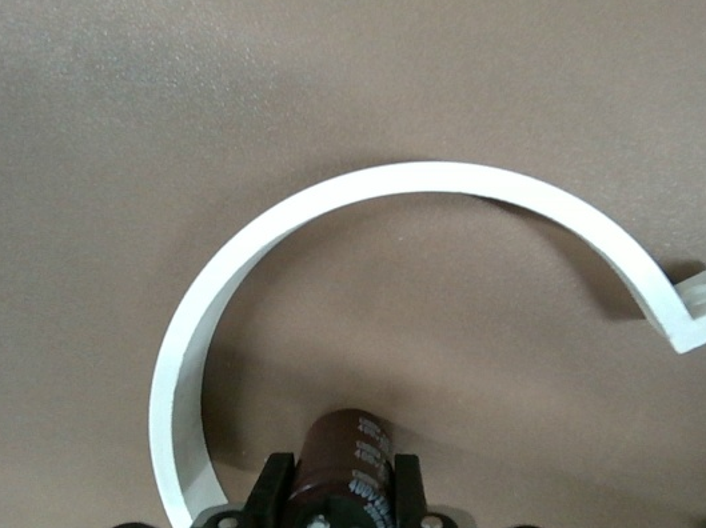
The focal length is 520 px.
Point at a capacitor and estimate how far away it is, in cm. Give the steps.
Pixel: (339, 511)
Opposite edges: (290, 495), (393, 495)
Span in pixels = 393 − 290 = 103 px
True span ≈ 2.6 cm
Distance from the camera = focal length × true span ÷ span in pixels = 520 × 2.6 ÷ 103 = 13.1 cm
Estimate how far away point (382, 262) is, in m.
0.154
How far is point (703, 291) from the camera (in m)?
0.139
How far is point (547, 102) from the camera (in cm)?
14.1
